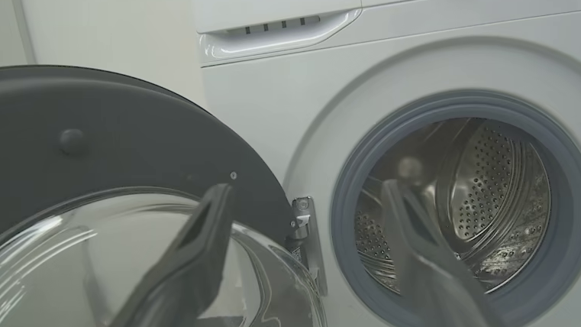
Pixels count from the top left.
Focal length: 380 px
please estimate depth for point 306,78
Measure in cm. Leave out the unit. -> 45.1
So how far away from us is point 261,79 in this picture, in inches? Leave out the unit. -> 18.0
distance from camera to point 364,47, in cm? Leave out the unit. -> 43.5
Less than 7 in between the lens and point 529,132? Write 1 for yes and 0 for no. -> 0
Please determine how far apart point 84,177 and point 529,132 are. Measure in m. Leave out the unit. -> 0.465
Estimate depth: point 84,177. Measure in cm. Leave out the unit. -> 25.2
